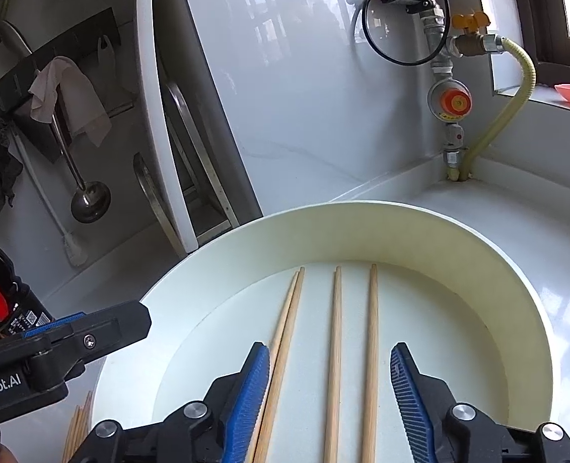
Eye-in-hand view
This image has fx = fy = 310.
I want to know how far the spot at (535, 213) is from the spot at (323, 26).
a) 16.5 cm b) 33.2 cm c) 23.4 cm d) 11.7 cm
b) 33.2 cm
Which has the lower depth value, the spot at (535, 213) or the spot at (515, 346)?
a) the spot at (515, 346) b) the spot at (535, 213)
a) the spot at (515, 346)
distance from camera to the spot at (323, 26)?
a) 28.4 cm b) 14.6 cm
a) 28.4 cm
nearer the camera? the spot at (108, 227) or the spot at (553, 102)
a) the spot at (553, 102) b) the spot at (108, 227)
a) the spot at (553, 102)
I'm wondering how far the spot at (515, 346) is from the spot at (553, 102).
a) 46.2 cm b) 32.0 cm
b) 32.0 cm
